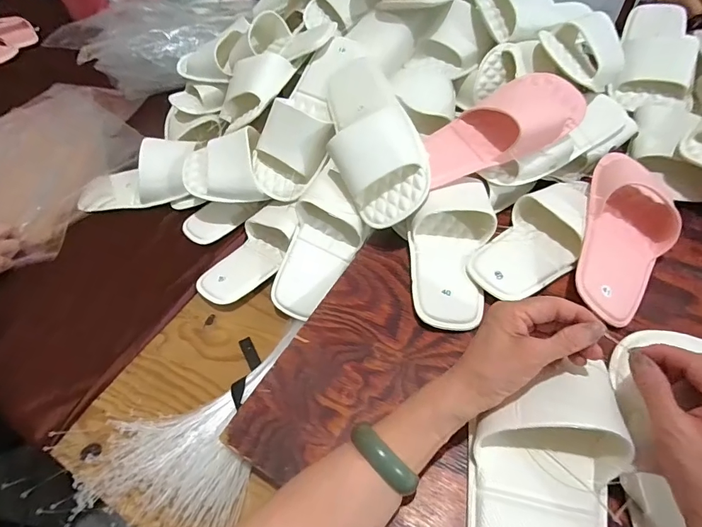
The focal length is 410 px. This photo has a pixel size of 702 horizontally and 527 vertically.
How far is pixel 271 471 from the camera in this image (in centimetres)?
37.5

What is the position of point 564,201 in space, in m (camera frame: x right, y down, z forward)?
(0.255, -0.074, 0.496)

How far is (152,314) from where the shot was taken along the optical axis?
1.859 ft

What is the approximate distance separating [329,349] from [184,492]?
0.19 metres

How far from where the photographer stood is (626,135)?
56.0 cm

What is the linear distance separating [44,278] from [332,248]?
0.44 metres

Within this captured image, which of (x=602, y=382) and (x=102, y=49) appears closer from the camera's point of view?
(x=602, y=382)

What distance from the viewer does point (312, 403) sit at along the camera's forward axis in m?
0.41

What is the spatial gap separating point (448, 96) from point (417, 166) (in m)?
0.16

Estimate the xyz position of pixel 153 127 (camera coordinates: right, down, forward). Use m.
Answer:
(-0.424, -0.291, 0.890)

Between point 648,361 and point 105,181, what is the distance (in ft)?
2.65

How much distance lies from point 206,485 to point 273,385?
0.362 ft

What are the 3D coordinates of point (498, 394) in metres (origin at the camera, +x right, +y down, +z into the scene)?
(0.114, 0.101, 0.320)

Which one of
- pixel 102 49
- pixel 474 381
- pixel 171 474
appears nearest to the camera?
pixel 474 381

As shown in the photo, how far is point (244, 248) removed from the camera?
61.3cm

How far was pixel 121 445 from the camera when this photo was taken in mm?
434

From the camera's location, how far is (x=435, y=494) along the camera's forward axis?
0.35 meters

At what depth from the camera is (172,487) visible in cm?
40.5

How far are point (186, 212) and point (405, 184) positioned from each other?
38.6 cm

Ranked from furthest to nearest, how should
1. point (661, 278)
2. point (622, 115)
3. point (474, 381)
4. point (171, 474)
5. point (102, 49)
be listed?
point (102, 49) → point (622, 115) → point (661, 278) → point (171, 474) → point (474, 381)

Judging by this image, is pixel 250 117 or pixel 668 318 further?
pixel 250 117

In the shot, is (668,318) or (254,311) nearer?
(668,318)

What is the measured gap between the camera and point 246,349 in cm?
51.5
